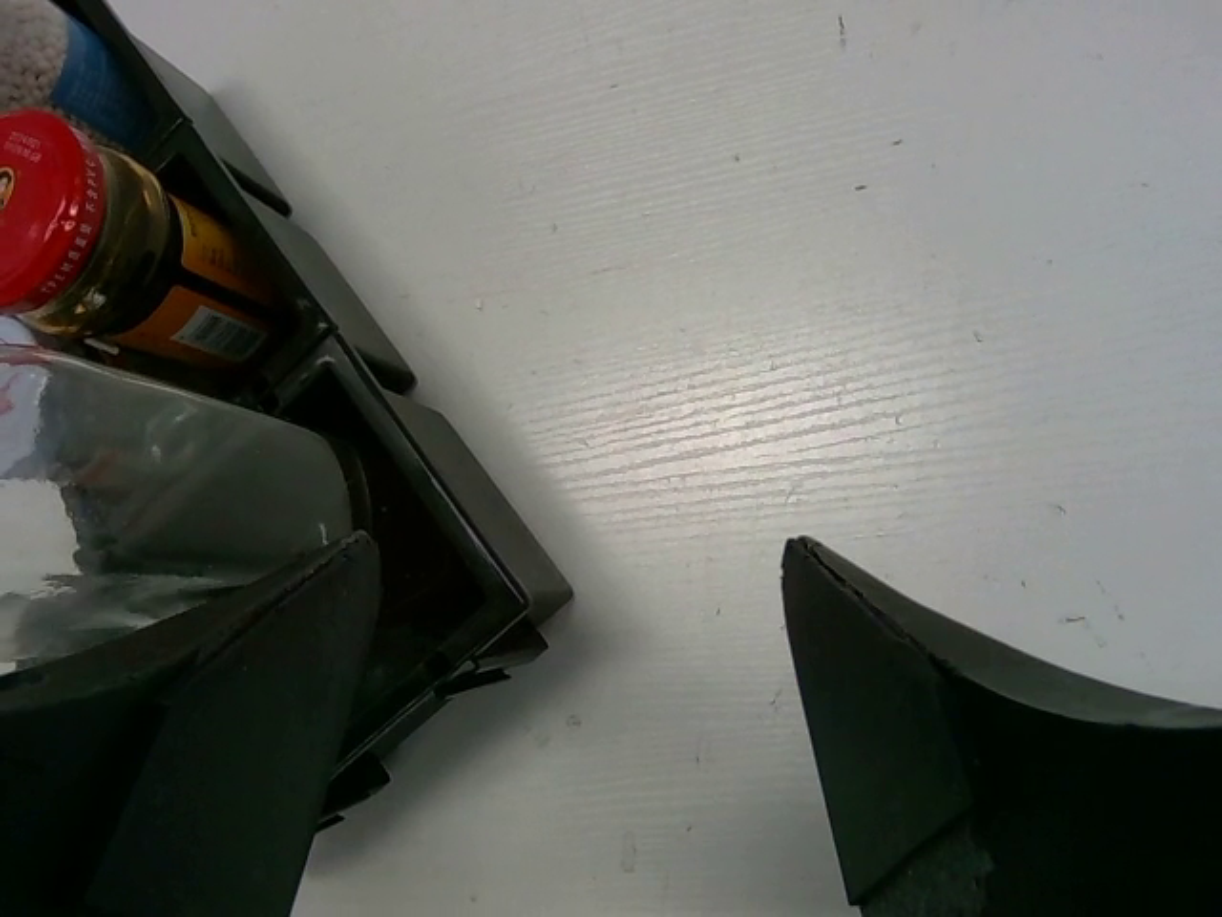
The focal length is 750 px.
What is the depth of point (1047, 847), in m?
0.062
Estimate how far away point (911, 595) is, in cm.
26.2
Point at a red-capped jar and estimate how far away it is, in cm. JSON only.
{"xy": [107, 258], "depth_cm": 23.3}
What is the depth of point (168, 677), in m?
0.079
